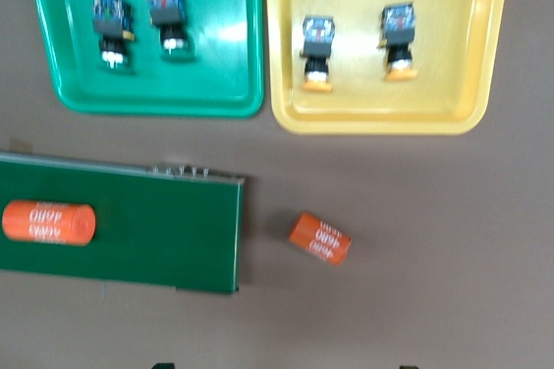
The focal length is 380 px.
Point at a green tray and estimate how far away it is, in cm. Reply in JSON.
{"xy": [209, 83], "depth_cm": 47.7}
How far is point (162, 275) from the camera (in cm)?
49.7
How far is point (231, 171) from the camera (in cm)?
51.9
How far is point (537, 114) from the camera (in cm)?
49.5
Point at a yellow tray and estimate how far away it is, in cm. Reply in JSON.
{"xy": [381, 108], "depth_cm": 49.1}
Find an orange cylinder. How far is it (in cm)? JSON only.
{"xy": [48, 222], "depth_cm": 43.7}
